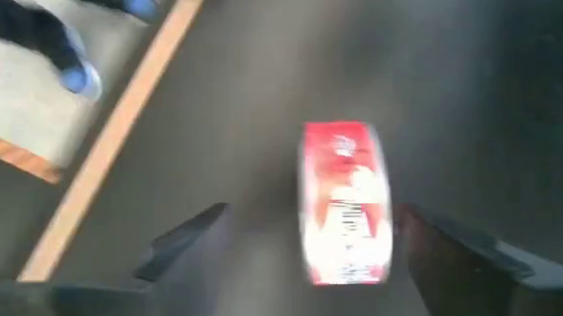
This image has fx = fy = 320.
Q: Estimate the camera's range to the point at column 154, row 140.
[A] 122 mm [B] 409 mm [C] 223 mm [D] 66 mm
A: C
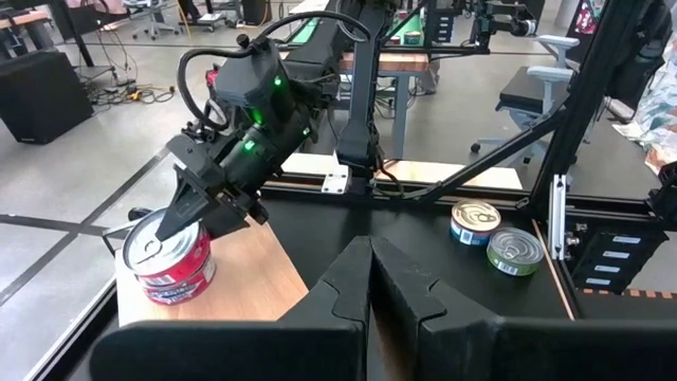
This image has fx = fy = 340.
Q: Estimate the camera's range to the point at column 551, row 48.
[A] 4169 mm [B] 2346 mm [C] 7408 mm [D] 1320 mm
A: B
